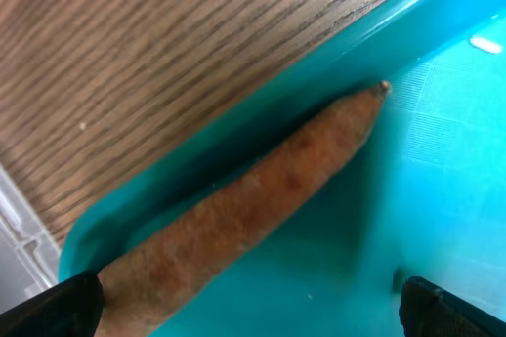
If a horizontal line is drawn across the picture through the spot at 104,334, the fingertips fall above it.
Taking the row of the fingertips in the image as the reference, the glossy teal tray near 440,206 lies above it.
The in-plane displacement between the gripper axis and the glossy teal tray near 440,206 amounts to 6 cm to the right and 2 cm up.
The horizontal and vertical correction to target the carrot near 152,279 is 3 cm to the left and 0 cm up.
